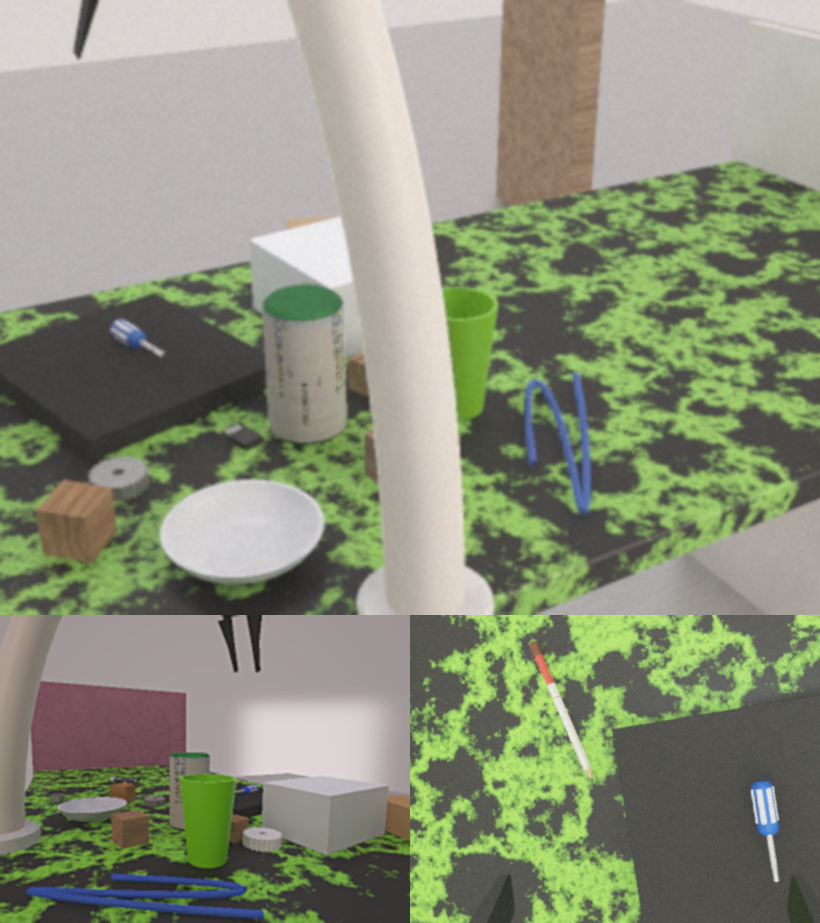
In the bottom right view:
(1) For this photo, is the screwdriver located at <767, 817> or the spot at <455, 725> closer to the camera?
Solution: The screwdriver located at <767, 817>.
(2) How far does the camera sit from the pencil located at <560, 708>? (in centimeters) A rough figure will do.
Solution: 44 centimeters.
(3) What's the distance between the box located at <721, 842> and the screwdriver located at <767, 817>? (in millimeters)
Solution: 47 millimeters.
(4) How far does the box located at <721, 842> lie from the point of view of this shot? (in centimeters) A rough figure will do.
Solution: 41 centimeters.
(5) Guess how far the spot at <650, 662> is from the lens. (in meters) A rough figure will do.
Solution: 0.43 meters.
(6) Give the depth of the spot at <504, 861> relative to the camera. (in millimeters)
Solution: 479 millimeters.
